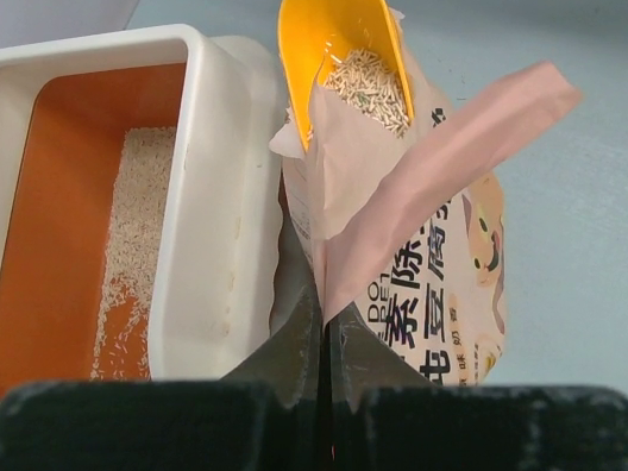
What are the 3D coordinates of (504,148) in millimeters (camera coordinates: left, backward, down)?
(-46, -109, -21)

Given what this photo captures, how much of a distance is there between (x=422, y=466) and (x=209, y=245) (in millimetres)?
301

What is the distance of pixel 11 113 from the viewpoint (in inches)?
16.77

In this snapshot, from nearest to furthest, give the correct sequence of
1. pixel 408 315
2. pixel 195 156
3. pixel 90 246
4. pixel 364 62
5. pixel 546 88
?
1. pixel 546 88
2. pixel 408 315
3. pixel 364 62
4. pixel 195 156
5. pixel 90 246

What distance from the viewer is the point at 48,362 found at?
18.69 inches

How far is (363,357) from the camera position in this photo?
0.087 m

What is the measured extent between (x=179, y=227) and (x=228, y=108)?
94 millimetres

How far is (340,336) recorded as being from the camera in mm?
98

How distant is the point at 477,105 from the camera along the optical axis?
0.349 feet

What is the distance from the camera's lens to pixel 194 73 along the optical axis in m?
0.307

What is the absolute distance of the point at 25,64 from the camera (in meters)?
0.399

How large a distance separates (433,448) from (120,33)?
1.243 feet

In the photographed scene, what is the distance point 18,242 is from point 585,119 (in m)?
0.516

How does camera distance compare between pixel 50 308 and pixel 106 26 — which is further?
pixel 106 26

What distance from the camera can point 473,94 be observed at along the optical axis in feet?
1.315

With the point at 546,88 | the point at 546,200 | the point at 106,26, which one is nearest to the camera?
the point at 546,88

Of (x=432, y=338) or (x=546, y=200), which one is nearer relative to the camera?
(x=432, y=338)

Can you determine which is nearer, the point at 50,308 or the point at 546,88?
the point at 546,88

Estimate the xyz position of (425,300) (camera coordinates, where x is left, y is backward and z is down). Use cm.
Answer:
(-4.8, -19.8, 2.8)

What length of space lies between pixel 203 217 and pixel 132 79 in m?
0.188

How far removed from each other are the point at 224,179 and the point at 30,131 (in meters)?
0.247

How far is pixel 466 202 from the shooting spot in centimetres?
23.2

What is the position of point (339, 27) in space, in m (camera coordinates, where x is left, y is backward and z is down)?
(-0.012, -0.214, -0.097)
